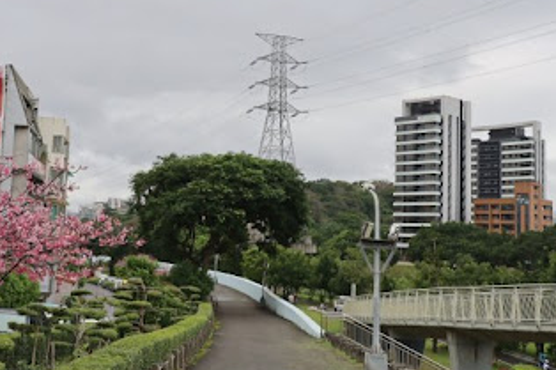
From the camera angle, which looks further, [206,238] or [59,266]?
[206,238]

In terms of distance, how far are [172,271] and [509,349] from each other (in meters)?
30.7

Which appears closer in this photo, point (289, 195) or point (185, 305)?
point (185, 305)

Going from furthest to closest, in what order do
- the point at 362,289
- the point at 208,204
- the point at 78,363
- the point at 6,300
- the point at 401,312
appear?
1. the point at 362,289
2. the point at 208,204
3. the point at 401,312
4. the point at 6,300
5. the point at 78,363

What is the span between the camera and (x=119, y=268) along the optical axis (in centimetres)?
3908

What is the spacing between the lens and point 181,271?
41.2 m

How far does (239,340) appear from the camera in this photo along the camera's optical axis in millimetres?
28746

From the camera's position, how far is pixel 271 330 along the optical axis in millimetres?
33903

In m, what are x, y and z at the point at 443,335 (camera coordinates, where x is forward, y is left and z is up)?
(32.36, -7.02, -6.48)

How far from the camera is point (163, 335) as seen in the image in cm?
1736

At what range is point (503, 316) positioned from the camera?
24.6 m

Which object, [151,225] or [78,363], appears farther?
[151,225]

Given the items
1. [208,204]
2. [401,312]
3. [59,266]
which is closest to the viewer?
[59,266]

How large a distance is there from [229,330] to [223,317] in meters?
6.56

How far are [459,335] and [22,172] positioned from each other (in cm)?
2012

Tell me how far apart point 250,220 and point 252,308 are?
6.18 m

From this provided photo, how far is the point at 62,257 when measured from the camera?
15697 mm

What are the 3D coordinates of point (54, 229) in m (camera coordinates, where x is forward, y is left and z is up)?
(15.72, 5.07, -1.02)

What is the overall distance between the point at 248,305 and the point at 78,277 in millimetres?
31196

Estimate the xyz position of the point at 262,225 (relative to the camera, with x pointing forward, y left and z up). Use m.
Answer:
(45.12, 1.02, -2.55)

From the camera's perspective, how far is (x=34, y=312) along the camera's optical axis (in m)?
14.5

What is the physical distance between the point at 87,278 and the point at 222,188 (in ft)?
73.8

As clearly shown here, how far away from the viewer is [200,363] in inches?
844
